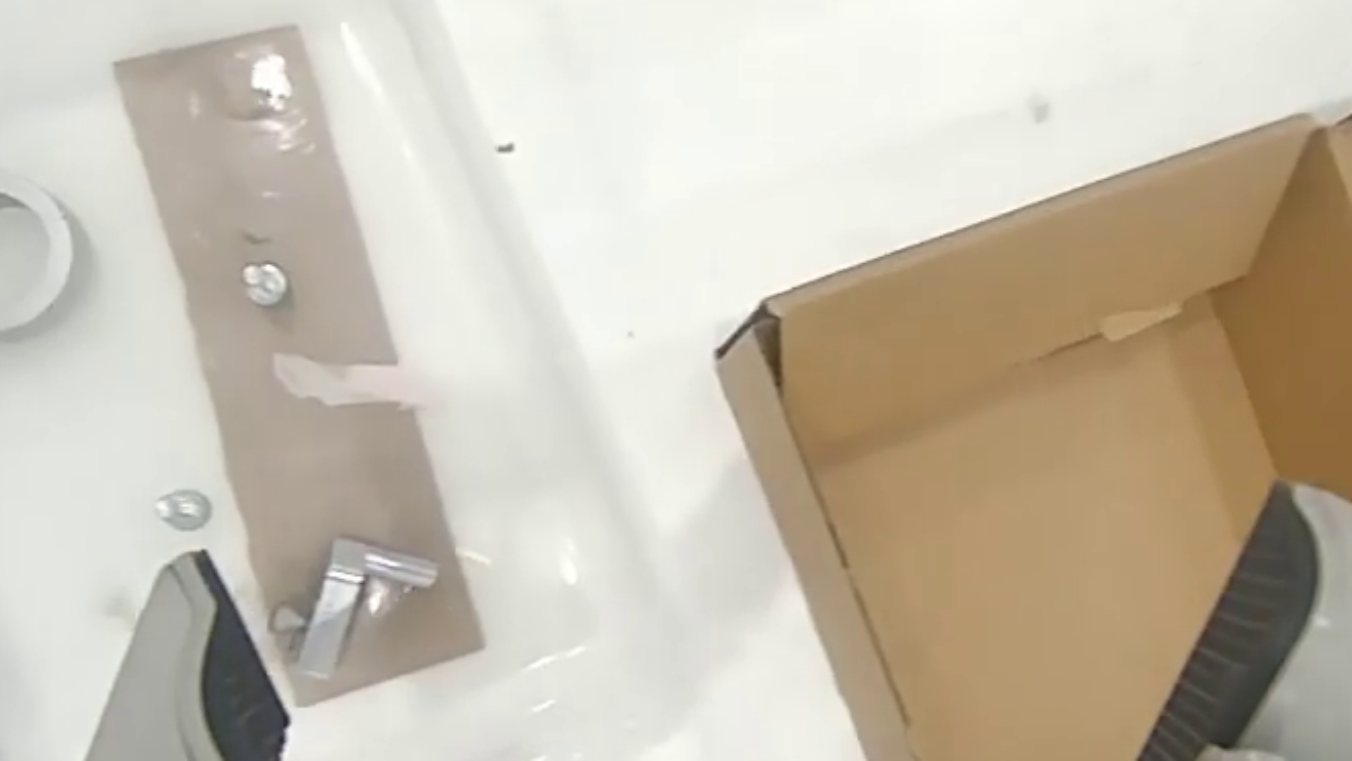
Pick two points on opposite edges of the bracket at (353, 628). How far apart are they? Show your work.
Actual size: about 4.6 cm
Edges: (333, 676), (390, 548)
Apparent size = sqrt((390 - 333)^2 + (676 - 548)^2) = 140 px
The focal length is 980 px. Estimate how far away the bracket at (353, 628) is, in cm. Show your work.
Depth = focal length * actual size / apparent size = 980 * 4.6 / 140 = 32.2 cm
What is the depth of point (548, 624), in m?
0.334
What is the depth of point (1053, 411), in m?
0.373
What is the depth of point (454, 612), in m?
0.326
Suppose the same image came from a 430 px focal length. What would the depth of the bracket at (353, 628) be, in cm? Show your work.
Depth = focal length * actual size / apparent size = 430 * 4.6 / 140 = 14.1 cm
